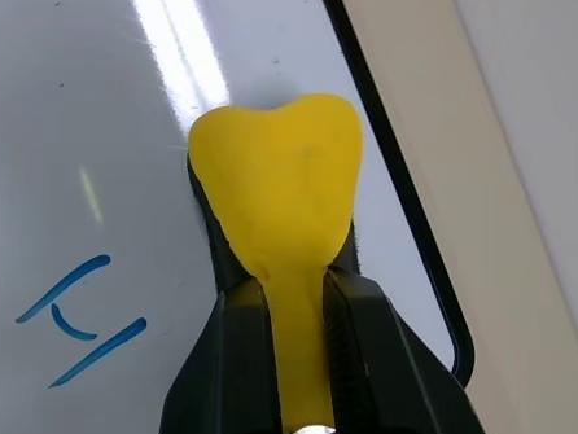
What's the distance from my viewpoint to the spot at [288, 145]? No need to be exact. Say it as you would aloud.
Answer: eleven centimetres
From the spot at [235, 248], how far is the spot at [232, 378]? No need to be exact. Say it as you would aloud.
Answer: four centimetres
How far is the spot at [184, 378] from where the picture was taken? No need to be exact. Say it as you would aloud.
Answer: seven centimetres
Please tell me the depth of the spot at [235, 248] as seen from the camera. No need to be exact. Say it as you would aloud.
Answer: ten centimetres
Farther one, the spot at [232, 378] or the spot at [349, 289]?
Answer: the spot at [349, 289]
